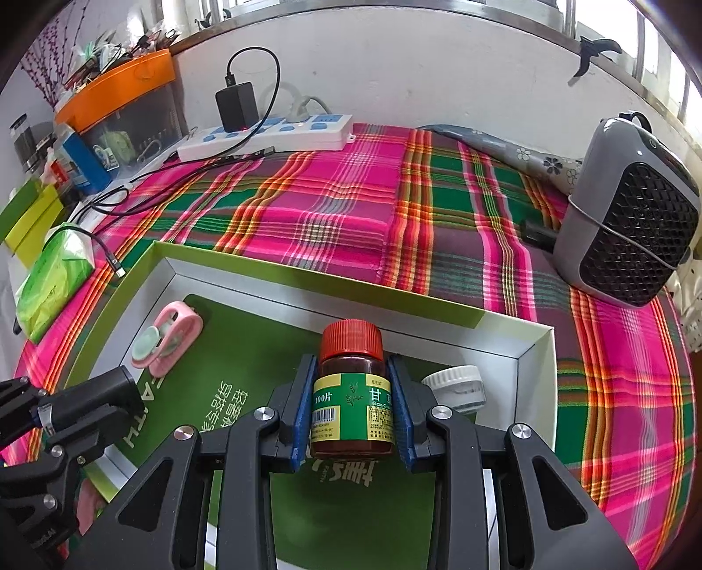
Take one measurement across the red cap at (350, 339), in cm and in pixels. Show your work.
Physical size ≈ 2.5 cm
Opposite edges: (321, 340), (381, 339)
Apparent size = sqrt((381 - 321)^2 + (340 - 339)^2) = 60 px
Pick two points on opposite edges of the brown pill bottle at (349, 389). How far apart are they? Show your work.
Physical size ≈ 2.9 cm
Opposite edges: (313, 389), (390, 389)
Apparent size = 390 - 313 = 77 px
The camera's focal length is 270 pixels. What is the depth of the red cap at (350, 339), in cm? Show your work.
Depth = focal length * physical size / apparent size = 270 * 2.5 / 60 = 11.2 cm
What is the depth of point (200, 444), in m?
0.065
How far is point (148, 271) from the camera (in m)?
0.147
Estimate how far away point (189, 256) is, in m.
0.147
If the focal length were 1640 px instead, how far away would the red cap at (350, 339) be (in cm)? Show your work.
Depth = focal length * physical size / apparent size = 1640 * 2.5 / 60 = 68.3 cm
